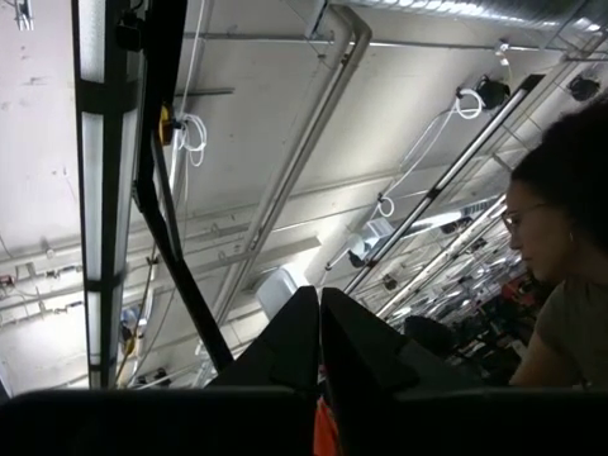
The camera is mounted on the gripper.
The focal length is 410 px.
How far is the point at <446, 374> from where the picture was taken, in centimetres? 6.4cm
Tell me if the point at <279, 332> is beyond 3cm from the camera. yes
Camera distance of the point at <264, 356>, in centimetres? 6.6cm
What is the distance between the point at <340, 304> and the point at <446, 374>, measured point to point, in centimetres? 3.1cm
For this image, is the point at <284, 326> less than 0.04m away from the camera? no
